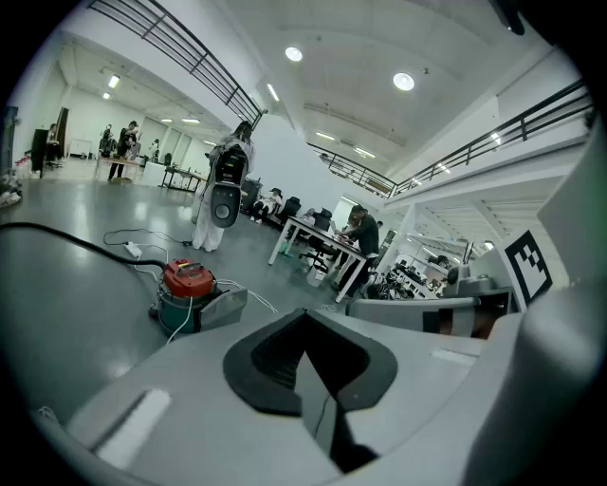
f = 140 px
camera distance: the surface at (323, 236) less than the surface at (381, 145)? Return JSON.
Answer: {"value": true}
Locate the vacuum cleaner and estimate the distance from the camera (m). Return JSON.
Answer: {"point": [187, 282], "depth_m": 0.53}
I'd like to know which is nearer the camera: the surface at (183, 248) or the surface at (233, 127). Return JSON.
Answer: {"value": "surface at (183, 248)"}
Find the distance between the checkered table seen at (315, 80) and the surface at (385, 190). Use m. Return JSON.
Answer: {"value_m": null}
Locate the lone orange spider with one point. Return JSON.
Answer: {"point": null}
